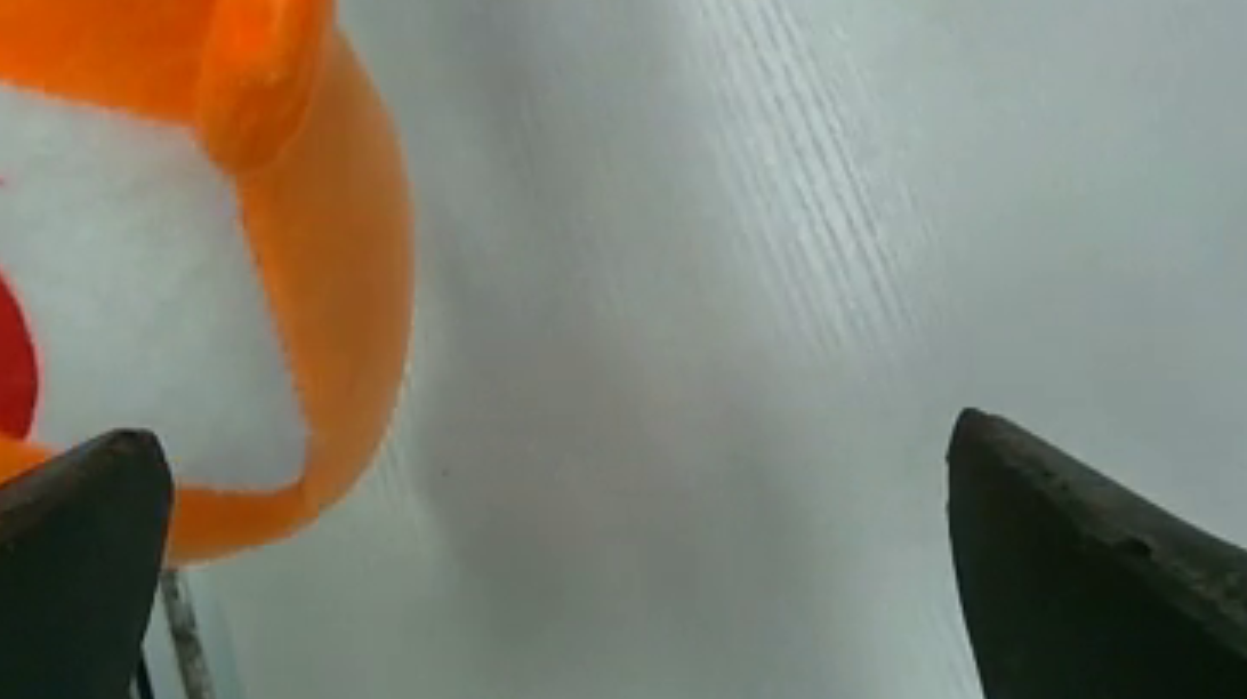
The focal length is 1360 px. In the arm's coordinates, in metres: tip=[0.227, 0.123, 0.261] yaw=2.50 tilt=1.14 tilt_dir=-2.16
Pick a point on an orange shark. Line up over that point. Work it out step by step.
Orange shark: at (101, 193)
Where the gripper would land: (699, 570)
Error right in the image ≈ -0.062 m
Error up in the image ≈ 0.038 m
Image right, in the arm's axes = (cos(yaw), sin(yaw)) = (cos(2.50), sin(2.50)) = (-0.801, 0.598)
Image up, in the arm's axes = (-sin(yaw), cos(yaw)) = (-0.598, -0.801)
Move = error right × image right + error up × image up = -0.062 × (-0.801, 0.598) + 0.038 × (-0.598, -0.801) = (0.027, -0.068) m
Goal = tip + move = (0.227, 0.123) + (0.027, -0.068) = (0.254, 0.055) m
Distance to move = √(0.027² + (-0.068)²) = 0.073 m
Lined up to begin with (within 0.02 m)? 0.073 ≥ 0.02, so no
